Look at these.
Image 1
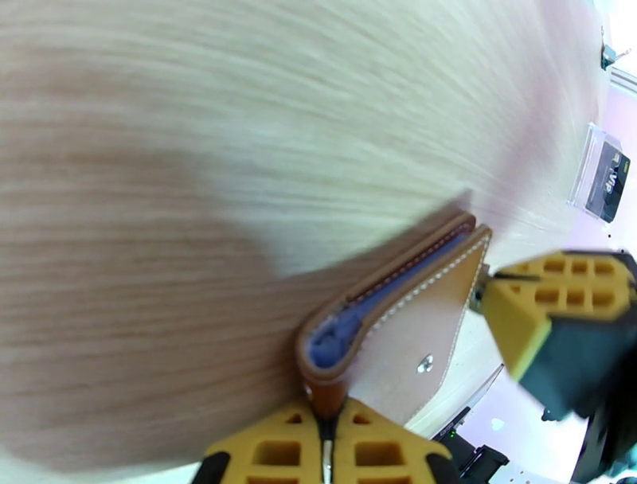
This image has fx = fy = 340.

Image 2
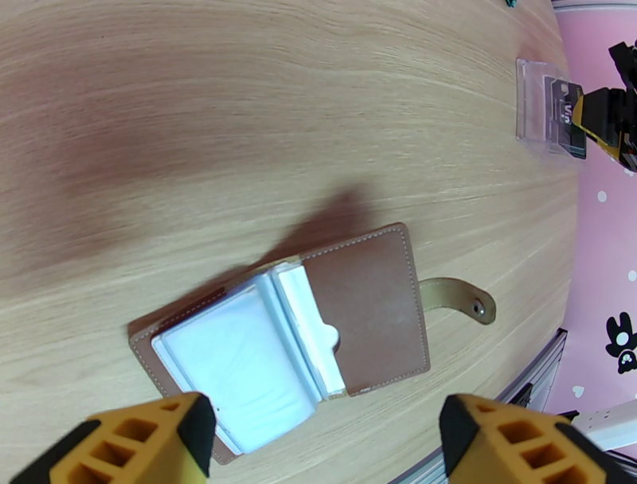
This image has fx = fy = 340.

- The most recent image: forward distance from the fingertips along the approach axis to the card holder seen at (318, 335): 3 in
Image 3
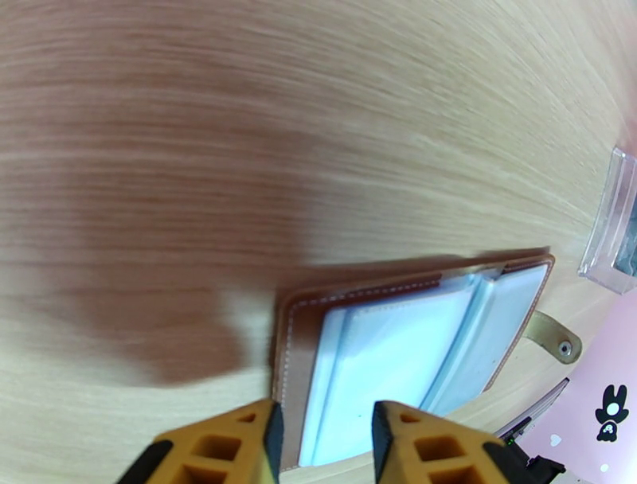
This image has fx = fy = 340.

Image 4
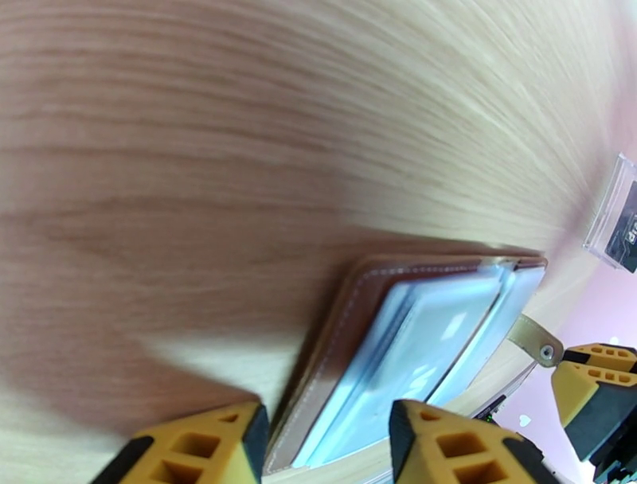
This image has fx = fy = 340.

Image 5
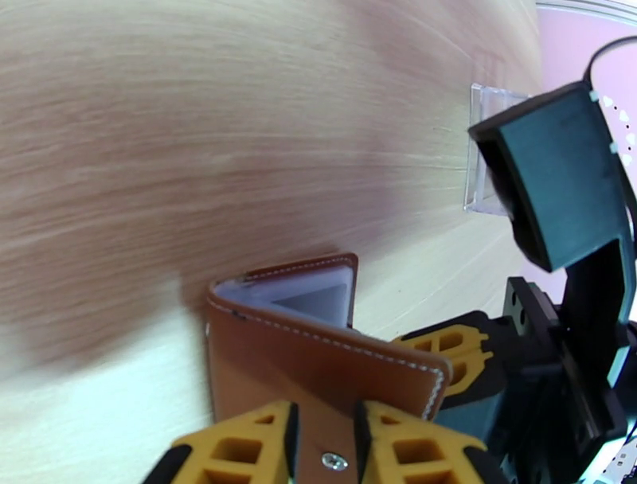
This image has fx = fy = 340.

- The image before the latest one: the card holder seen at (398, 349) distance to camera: 4 in
